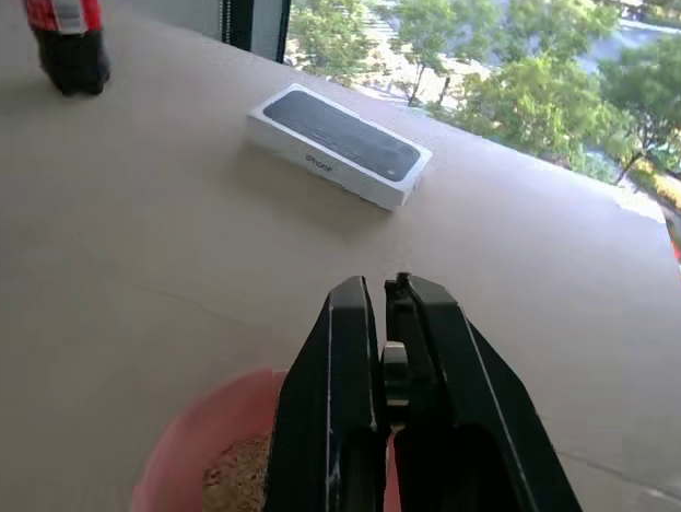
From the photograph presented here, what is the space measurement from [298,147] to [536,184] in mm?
299

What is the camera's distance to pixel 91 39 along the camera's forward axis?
402mm

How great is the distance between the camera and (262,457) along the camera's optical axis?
0.246m

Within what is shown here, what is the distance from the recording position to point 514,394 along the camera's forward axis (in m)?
0.064

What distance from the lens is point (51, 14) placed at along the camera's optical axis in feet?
1.206

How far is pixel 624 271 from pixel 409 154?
0.847 feet

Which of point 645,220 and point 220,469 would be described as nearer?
point 220,469

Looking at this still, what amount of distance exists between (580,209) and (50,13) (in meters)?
0.579

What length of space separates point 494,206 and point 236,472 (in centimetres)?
37.5

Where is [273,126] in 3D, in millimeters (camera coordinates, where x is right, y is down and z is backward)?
(-67, -131, -435)

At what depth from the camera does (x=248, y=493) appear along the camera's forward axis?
0.757ft

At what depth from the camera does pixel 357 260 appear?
14.91 inches

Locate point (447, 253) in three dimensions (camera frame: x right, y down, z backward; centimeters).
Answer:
(10.2, -0.2, -40.9)

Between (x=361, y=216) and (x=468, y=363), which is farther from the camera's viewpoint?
(x=361, y=216)

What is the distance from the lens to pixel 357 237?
39.7 cm

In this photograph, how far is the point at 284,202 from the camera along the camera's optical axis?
1.338 feet

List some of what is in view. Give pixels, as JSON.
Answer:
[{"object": "bowl", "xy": [189, 443]}]

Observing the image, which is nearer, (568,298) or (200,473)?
(200,473)
